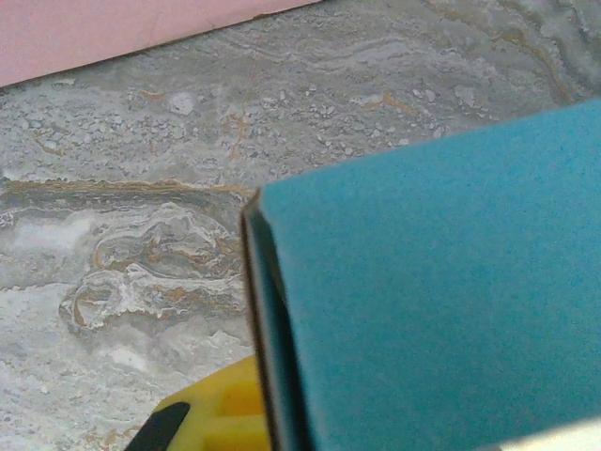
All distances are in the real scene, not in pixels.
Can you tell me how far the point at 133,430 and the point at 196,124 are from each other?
13.9 cm

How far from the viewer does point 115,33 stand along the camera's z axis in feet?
0.52

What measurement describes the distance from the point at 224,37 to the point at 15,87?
3.81 inches

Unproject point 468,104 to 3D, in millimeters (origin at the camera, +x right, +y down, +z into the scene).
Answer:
(72, -54, 163)

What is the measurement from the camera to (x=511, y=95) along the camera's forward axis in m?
0.16

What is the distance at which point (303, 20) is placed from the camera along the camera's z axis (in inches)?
6.42

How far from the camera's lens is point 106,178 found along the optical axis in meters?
0.16

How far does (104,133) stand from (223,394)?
0.463ft

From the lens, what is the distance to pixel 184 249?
163 mm

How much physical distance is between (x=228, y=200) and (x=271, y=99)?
0.05 meters

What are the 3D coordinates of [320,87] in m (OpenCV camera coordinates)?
(0.007, -0.061, 0.163)

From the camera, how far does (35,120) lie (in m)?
0.16

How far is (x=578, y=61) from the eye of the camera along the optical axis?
0.533 feet

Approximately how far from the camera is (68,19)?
0.510 feet
